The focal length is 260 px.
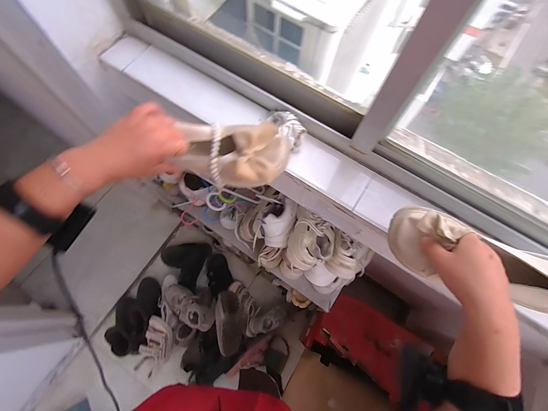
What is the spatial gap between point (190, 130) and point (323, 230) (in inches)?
17.27

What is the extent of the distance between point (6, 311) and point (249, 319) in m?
1.007

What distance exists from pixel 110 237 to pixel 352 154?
1346mm

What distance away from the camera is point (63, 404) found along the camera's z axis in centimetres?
116.7

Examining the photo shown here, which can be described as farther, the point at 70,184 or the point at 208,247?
the point at 208,247

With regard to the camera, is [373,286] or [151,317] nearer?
[151,317]

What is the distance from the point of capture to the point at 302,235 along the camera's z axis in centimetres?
68.4

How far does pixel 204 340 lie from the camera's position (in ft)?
3.888

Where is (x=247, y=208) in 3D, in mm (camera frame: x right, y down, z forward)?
(-93, 10, 917)

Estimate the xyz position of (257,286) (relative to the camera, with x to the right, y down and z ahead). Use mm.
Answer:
(-85, 413, 1341)

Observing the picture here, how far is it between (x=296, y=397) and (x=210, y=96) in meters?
1.003

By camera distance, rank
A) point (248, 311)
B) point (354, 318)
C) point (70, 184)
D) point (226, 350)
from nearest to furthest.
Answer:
1. point (70, 184)
2. point (354, 318)
3. point (226, 350)
4. point (248, 311)

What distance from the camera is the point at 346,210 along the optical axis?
51.5 centimetres

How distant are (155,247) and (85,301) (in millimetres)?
392

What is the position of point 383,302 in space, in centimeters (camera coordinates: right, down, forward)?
(54.8, 49.0, 133.1)

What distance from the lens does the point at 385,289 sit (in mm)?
1331

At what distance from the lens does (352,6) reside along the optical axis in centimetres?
65.3

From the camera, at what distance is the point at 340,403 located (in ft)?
3.011

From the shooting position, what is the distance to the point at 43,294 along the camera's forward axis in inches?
52.52

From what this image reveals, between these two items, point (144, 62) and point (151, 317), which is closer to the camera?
point (144, 62)

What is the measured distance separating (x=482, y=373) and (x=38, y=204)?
0.499 meters

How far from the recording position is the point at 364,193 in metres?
0.518

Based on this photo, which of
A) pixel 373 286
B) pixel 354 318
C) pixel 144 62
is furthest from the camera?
pixel 373 286
